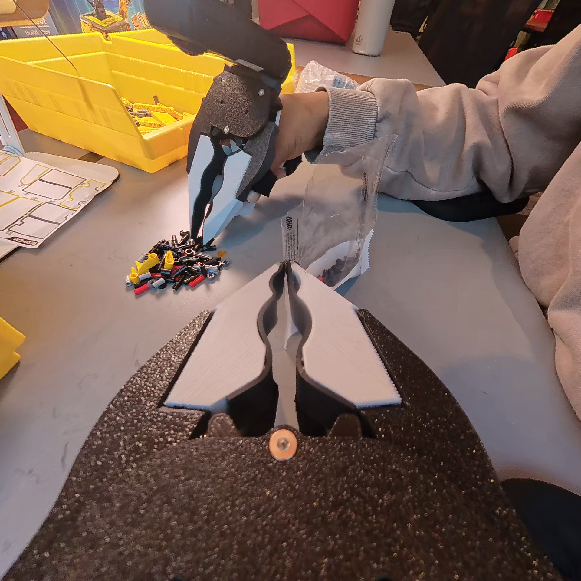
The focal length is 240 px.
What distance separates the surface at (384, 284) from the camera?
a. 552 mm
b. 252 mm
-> b. 252 mm
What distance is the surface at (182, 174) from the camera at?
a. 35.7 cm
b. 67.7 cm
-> a. 35.7 cm
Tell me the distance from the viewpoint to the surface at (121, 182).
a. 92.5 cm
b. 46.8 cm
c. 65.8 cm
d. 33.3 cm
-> d. 33.3 cm
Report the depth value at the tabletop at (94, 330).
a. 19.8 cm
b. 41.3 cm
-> a. 19.8 cm
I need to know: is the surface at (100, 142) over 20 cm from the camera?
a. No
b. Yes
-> b. Yes
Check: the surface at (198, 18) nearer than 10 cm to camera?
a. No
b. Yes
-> a. No
